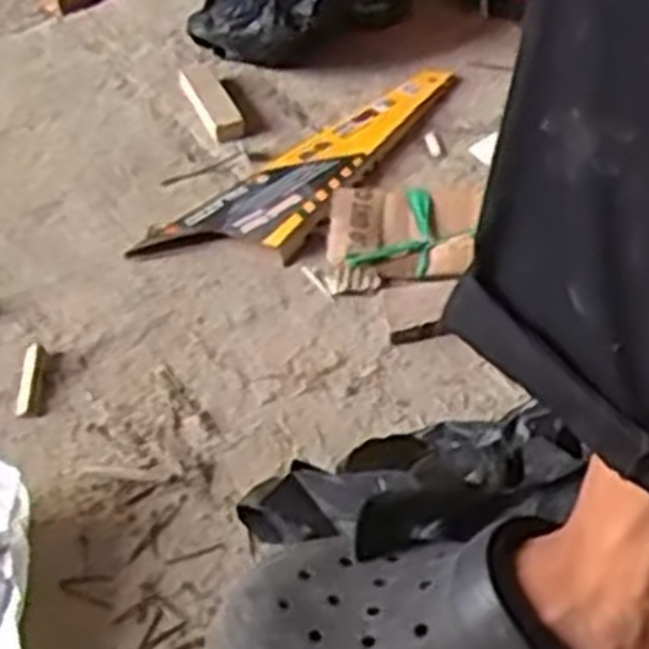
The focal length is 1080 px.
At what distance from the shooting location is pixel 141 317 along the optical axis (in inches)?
31.30

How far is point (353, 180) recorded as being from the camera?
2.904ft

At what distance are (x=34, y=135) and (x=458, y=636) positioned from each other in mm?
634

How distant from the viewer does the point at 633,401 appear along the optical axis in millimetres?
450

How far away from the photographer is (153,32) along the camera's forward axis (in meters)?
1.067

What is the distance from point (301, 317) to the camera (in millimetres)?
794

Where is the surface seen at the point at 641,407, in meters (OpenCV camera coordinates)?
(0.133, 0.035, 0.449)

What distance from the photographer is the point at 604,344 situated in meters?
0.454

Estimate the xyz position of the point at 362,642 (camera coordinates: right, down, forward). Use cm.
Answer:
(1.8, 15.1, 51.7)

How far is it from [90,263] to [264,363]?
177mm

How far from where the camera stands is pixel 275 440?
708 mm

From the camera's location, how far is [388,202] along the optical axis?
84.2 cm

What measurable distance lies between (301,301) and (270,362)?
0.220 ft

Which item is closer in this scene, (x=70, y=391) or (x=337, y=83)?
(x=70, y=391)

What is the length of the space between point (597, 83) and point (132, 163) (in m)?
0.571

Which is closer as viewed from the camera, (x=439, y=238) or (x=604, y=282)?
(x=604, y=282)

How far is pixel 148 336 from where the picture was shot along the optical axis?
78.2 cm

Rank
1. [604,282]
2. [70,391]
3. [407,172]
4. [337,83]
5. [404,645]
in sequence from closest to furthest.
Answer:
[604,282] < [404,645] < [70,391] < [407,172] < [337,83]

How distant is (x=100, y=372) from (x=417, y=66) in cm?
46.2

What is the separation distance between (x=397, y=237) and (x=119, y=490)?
0.280 m

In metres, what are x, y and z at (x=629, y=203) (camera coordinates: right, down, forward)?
(0.122, -0.048, 0.426)

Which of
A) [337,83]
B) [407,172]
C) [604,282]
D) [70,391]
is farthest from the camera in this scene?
[337,83]
